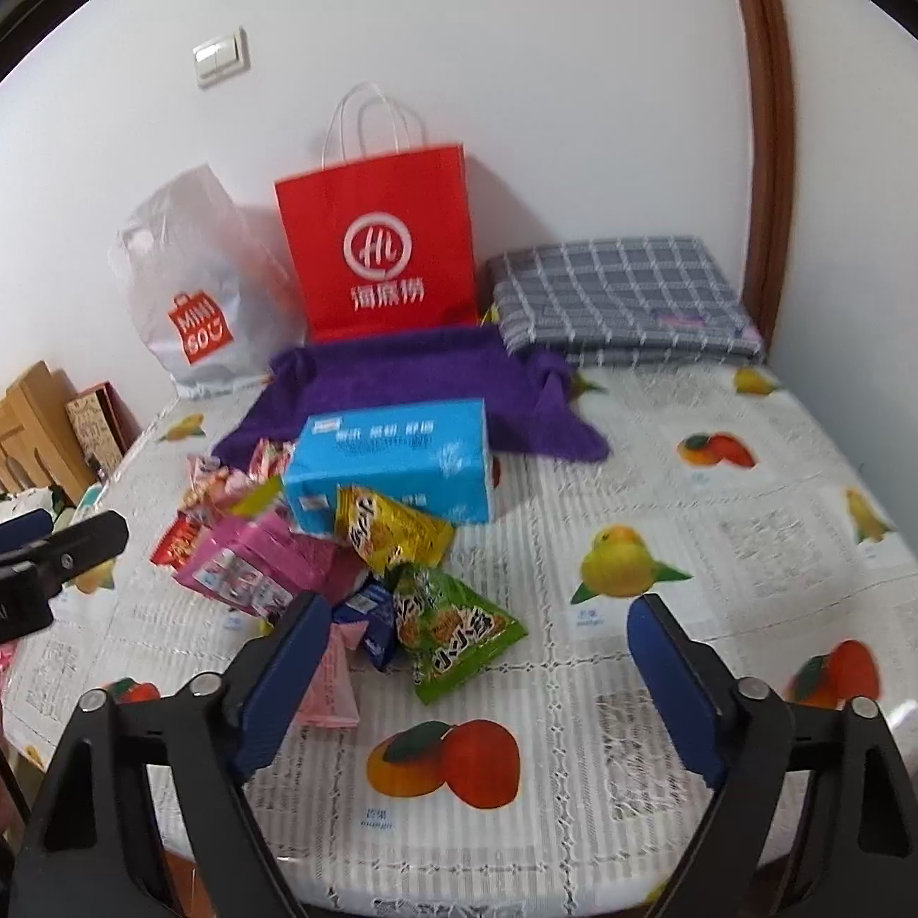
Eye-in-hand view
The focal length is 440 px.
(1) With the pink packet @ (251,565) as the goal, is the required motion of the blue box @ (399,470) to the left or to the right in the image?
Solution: left
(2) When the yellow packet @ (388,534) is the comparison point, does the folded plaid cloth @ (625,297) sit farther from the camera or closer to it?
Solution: farther
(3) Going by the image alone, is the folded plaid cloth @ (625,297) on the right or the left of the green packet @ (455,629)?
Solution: right
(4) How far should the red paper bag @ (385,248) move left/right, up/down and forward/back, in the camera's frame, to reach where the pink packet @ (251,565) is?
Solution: 27 millimeters left, 334 millimeters down, 227 millimeters back
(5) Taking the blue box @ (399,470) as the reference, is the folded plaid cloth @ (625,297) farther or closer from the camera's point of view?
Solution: farther
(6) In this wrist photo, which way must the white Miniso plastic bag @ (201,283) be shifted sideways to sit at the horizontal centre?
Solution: right
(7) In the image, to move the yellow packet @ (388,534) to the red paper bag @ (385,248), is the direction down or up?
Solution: up
